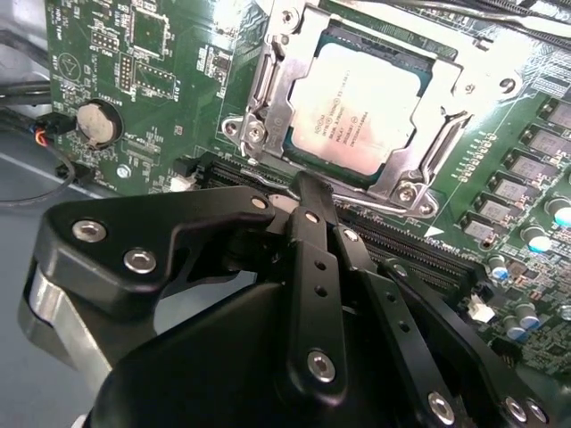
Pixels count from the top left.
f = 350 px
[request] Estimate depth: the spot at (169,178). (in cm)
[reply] 18.6 cm.
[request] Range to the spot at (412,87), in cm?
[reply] 12.9 cm.
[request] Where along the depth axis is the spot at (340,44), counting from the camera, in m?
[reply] 0.128 m.
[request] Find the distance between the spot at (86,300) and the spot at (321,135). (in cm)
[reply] 10.6 cm.
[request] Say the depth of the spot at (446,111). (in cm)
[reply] 13.4 cm.
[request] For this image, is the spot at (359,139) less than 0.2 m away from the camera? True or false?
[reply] True.
